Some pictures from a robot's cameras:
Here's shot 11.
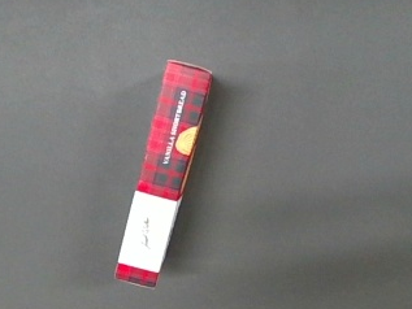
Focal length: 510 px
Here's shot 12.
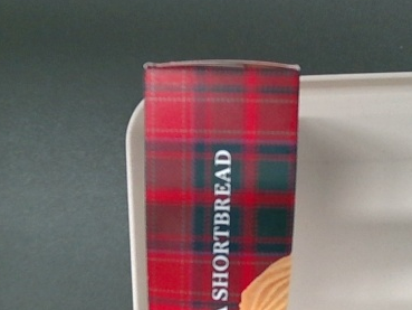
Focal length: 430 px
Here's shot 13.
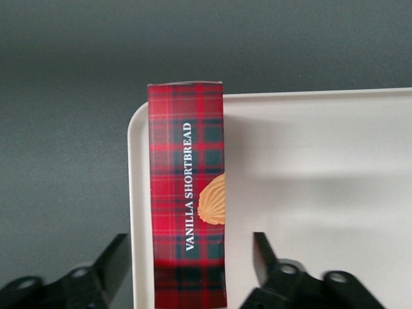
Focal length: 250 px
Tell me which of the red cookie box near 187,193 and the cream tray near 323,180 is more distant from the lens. cream tray
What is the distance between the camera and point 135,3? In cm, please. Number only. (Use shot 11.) 54.4
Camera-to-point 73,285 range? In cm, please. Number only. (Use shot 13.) 9.9
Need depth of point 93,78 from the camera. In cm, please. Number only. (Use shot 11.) 55.3
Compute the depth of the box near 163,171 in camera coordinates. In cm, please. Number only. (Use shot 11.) 46.9
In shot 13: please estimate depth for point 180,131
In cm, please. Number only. 12.5
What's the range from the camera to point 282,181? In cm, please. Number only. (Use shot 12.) 10.9
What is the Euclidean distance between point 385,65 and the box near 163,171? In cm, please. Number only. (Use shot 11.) 26.4
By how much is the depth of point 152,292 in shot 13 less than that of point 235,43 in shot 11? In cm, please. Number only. 31.3
